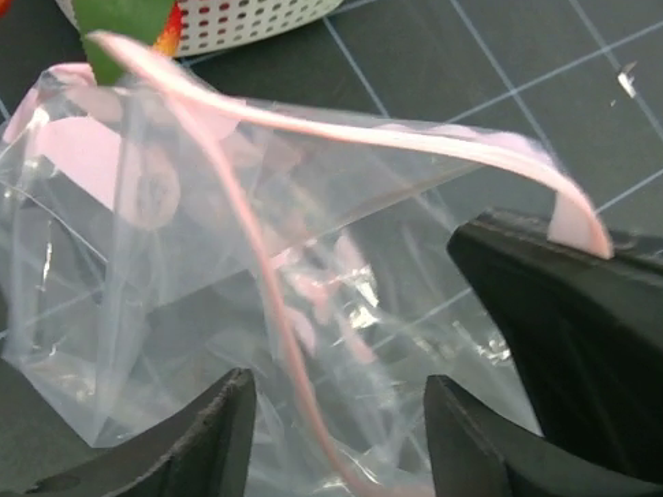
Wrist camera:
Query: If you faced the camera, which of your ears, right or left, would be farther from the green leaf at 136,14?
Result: left
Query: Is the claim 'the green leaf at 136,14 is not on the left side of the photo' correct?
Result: no
